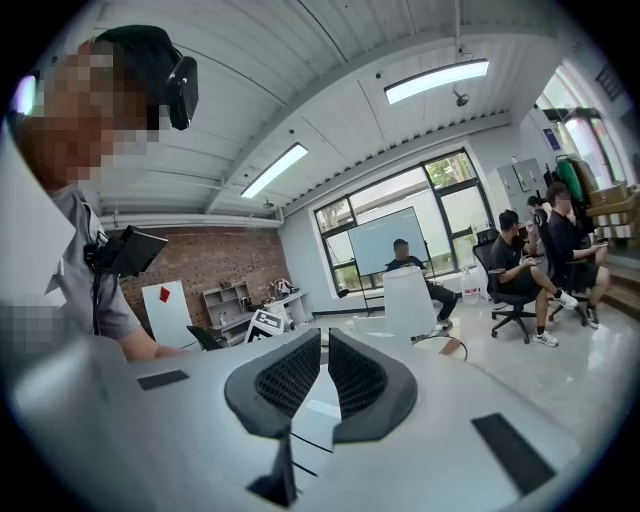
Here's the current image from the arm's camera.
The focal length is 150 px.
### Which has more distance from the camera: the point at (331, 207) or the point at (188, 217)?
[A] the point at (188, 217)
[B] the point at (331, 207)
[B] the point at (331, 207)

### Figure out whether the point at (394, 189) or the point at (395, 124) is nearer the camera.
[A] the point at (395, 124)
[B] the point at (394, 189)
[A] the point at (395, 124)

### dist the point at (395, 124) to the point at (188, 217)?
[A] 2.18 meters
[B] 3.48 meters
[B] 3.48 meters

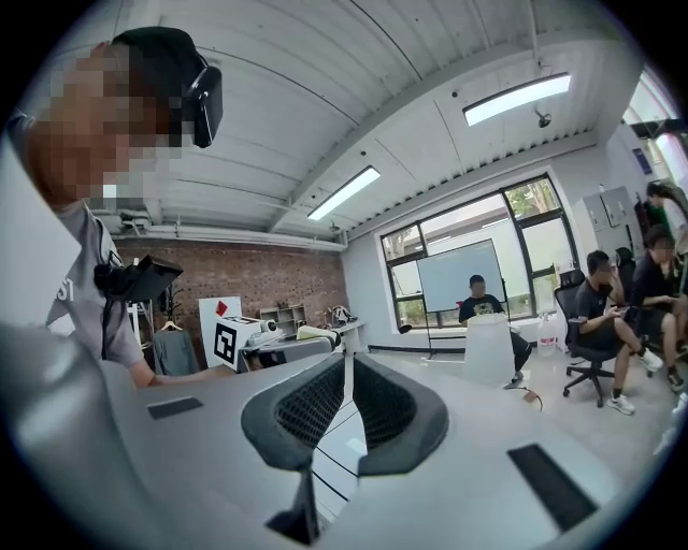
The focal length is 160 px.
### Figure out whether the point at (438, 165) or the point at (331, 315) is nearer the camera.
[A] the point at (331, 315)
[B] the point at (438, 165)
[B] the point at (438, 165)

### dist the point at (438, 165) to the point at (457, 185)?
[A] 0.59 meters
[B] 1.14 meters
[A] 0.59 meters

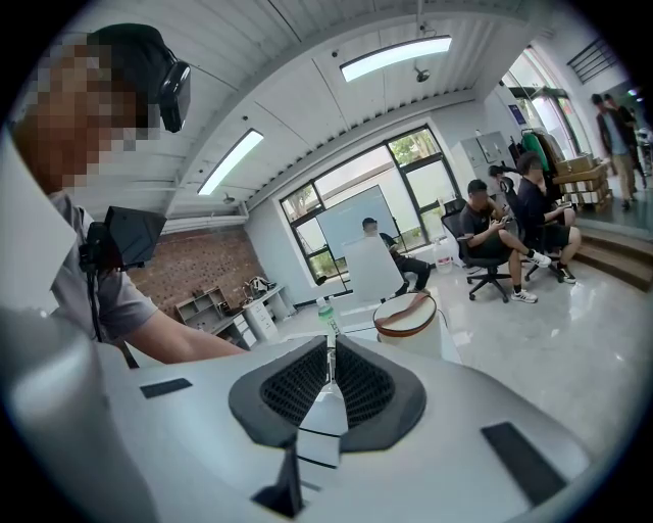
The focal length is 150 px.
### Figure out whether the point at (195, 286) or the point at (267, 248) is nearer the camera.
[A] the point at (267, 248)
[B] the point at (195, 286)
[B] the point at (195, 286)

### dist the point at (195, 286) to the point at (431, 130)?
[A] 10.37 meters
[B] 5.17 meters
[B] 5.17 meters

